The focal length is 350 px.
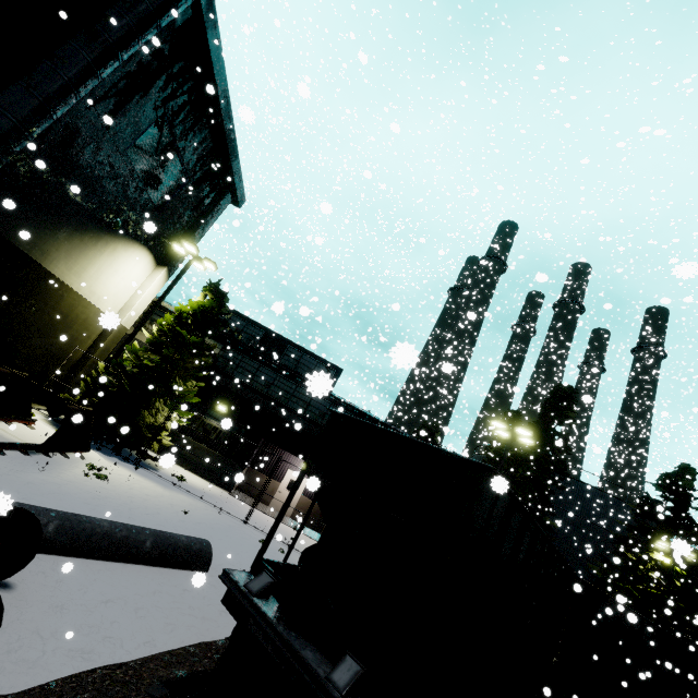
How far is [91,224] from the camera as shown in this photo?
13805mm

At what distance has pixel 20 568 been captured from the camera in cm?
509

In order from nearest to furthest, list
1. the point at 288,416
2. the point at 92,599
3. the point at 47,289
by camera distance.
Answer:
the point at 92,599 < the point at 47,289 < the point at 288,416

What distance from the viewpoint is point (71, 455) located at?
460 inches

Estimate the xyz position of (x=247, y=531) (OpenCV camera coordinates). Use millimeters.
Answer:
(-4161, 7455, 14242)

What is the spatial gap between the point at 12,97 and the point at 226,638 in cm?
1253

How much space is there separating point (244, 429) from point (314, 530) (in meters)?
7.79

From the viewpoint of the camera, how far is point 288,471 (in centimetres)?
2261

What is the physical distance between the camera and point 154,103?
13.6 metres

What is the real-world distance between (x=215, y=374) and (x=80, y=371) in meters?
6.64

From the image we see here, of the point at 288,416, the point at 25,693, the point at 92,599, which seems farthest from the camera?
the point at 288,416

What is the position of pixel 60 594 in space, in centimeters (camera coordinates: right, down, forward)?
(-451, 385, 546)

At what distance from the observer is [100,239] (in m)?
14.6

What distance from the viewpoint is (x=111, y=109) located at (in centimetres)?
1214

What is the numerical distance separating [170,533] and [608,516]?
37.0 meters

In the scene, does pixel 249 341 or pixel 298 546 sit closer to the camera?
pixel 298 546

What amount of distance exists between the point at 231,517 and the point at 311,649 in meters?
12.4

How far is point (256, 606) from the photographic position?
4566mm

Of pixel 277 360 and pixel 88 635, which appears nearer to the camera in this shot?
pixel 88 635

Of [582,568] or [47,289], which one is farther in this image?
[582,568]

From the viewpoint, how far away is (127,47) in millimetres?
9469

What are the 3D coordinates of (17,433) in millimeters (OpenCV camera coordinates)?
(-10425, 2662, 10992)

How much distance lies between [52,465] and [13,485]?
251 centimetres
